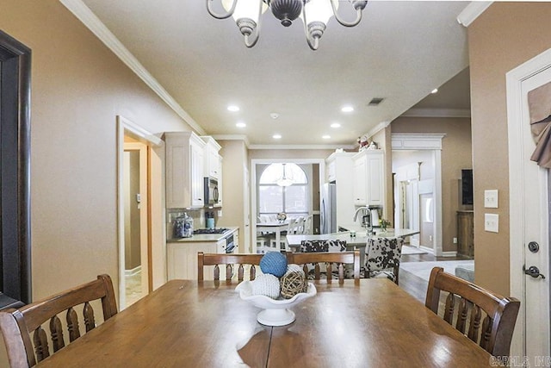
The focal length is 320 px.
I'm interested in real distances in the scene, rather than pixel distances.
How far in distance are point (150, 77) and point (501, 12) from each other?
296cm

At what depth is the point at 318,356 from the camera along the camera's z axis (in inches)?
36.8

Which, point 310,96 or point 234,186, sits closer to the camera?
point 310,96

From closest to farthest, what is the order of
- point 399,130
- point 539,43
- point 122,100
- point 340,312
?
point 340,312 < point 539,43 < point 122,100 < point 399,130

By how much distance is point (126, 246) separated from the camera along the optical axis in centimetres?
548

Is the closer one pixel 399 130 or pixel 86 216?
pixel 86 216

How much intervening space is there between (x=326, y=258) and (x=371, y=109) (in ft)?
10.8

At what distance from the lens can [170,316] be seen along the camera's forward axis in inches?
50.1

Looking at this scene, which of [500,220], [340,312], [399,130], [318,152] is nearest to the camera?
[340,312]

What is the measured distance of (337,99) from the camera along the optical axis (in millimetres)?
4141

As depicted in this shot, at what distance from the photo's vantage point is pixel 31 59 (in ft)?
5.61

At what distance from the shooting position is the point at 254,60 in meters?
2.95

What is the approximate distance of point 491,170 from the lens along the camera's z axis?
209 centimetres

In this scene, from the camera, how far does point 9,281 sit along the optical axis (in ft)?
5.24

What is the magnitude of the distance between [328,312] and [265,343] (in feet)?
1.23

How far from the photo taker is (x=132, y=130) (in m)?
2.99

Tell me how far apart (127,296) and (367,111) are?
13.7ft

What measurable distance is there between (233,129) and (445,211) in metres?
4.45

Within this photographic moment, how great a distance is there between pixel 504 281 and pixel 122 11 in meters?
3.00

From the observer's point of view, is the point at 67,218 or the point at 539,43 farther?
the point at 67,218

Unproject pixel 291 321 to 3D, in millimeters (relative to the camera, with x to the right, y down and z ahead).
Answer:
(58, 503, 1182)

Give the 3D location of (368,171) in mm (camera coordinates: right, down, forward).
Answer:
(1625, -212, 5676)

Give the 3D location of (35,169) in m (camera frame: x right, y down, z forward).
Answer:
(-1.30, -0.08, 1.75)
